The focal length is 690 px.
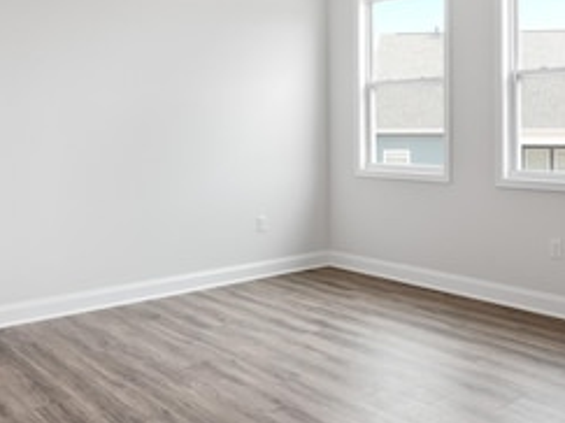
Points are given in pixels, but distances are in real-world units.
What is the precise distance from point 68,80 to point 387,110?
8.56 feet

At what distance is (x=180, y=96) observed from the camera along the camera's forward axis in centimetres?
528

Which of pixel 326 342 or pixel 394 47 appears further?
pixel 394 47

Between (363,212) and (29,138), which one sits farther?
(363,212)

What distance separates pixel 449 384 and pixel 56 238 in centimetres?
278

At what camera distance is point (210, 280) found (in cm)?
556

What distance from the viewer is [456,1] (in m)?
5.01

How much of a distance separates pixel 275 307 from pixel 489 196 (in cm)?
174

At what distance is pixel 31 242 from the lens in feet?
15.4

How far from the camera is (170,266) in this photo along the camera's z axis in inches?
211

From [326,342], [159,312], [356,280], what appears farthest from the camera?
[356,280]

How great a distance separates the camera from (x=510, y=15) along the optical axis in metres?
4.70

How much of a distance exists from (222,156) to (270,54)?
1001 millimetres

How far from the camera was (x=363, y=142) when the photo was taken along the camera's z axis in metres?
5.98

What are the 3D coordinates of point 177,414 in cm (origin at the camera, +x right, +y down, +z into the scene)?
(-45, 88, 319)

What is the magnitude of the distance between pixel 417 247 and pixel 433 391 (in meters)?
2.29

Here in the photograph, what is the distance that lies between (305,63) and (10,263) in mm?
2920

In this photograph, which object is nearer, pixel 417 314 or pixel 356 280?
pixel 417 314

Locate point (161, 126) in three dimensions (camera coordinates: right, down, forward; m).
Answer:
(-0.90, -0.65, 5.19)

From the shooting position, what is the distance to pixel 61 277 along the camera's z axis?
15.9 feet

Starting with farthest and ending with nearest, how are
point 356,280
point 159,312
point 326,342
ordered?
point 356,280 → point 159,312 → point 326,342

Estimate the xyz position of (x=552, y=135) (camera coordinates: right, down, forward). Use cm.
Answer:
(187, -53, 458)

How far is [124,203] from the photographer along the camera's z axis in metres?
5.06
